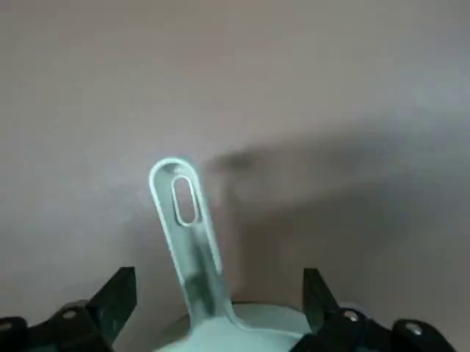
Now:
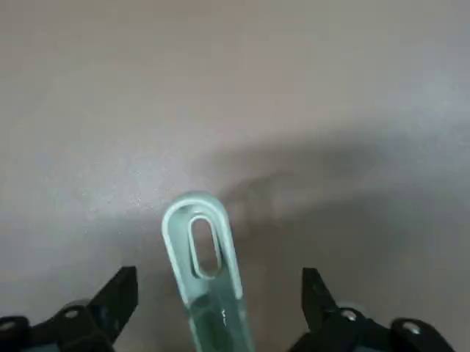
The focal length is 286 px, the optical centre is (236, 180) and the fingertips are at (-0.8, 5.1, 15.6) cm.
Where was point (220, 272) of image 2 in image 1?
[197, 221]
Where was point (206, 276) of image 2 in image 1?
[187, 223]
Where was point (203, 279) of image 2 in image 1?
[184, 226]
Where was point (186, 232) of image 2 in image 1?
[169, 187]
